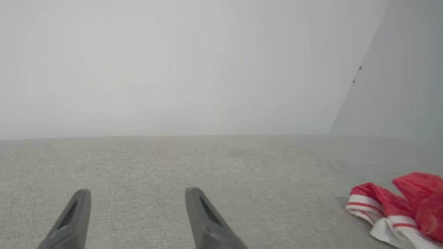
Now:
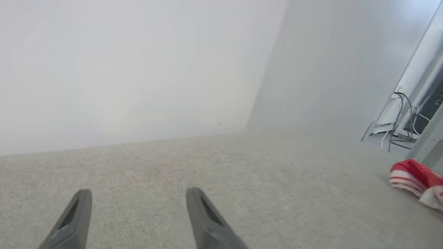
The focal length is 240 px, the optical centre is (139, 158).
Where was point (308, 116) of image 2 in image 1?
[399, 131]
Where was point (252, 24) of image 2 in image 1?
[339, 43]
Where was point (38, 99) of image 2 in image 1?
[154, 101]
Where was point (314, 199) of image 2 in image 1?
[356, 183]
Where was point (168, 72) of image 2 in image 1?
[254, 83]
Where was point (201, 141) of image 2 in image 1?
[275, 138]
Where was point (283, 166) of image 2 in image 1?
[340, 161]
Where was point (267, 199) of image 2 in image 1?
[318, 177]
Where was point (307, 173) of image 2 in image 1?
[358, 168]
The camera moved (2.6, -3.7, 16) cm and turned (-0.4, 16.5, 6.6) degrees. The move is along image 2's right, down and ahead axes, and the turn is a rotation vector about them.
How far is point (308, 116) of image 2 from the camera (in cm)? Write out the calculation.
Match in image 1: (399, 131)
Lens distortion: too large to triangulate
Depth ≈ 79.5 cm
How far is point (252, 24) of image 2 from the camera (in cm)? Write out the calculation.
Match in image 1: (339, 43)
Lens distortion: too large to triangulate
Depth ≈ 53.6 cm
